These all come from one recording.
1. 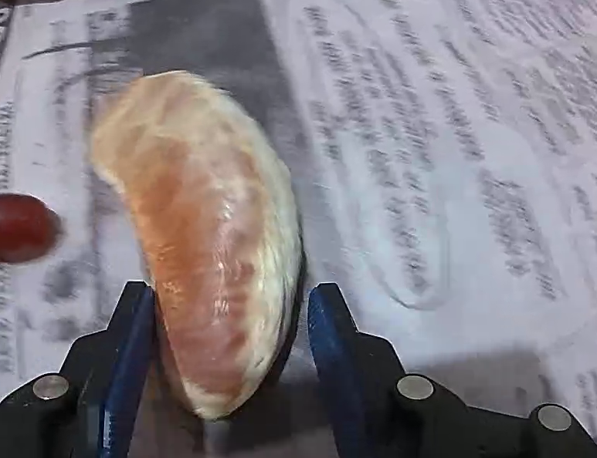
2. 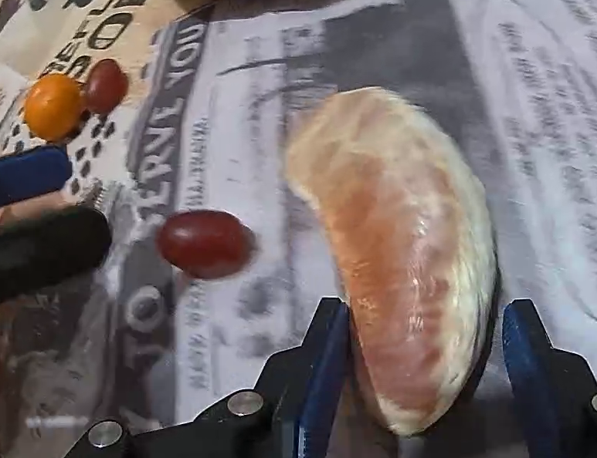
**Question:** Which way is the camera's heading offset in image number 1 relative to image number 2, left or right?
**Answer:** right

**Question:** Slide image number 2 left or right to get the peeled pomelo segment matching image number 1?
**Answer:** left

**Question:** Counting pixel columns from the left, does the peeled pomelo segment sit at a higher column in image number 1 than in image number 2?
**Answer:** no

